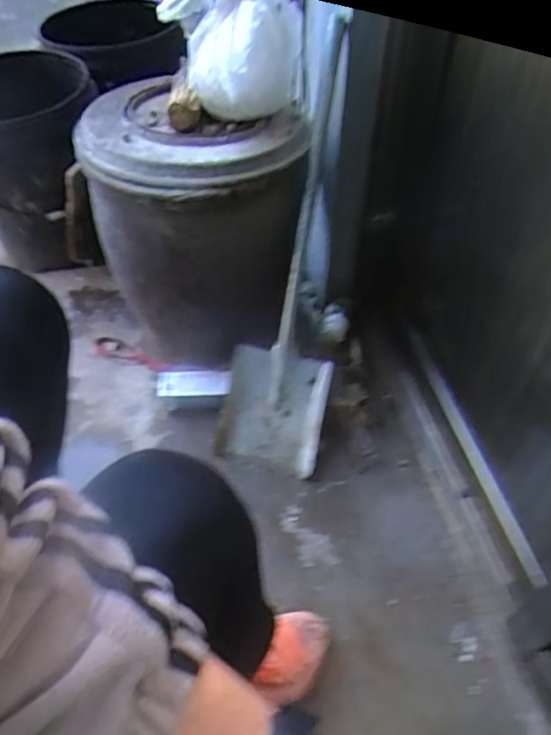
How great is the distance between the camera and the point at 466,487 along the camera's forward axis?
2.440 feet

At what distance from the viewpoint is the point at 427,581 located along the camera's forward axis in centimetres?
70.1

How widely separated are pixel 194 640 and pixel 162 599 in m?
0.026

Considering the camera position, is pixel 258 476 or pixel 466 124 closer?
pixel 466 124

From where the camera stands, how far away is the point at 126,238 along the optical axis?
2.371ft

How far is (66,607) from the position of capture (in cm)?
21.3

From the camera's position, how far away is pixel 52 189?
1.011 m

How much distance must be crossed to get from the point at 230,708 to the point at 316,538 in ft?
1.700

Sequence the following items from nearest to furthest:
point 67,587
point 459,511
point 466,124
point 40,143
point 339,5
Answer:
point 67,587
point 339,5
point 466,124
point 459,511
point 40,143

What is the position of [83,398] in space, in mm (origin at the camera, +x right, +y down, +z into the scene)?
(-317, 51, 914)

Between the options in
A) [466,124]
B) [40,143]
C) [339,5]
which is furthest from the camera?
[40,143]

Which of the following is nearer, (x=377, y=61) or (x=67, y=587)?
(x=67, y=587)

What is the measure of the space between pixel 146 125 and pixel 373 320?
447 mm

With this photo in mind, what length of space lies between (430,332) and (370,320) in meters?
0.127

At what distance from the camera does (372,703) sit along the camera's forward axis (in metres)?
0.634

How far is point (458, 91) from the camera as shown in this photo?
0.617 m

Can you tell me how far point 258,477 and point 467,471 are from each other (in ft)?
0.955

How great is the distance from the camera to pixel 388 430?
826 millimetres

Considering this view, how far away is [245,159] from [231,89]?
0.079 m

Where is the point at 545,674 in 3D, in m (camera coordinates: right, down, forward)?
(0.275, 0.314, 0.566)

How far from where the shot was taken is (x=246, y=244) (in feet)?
2.312

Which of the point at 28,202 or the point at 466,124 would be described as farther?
the point at 28,202

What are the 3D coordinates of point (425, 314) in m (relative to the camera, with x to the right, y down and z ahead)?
(0.223, -0.080, 0.829)
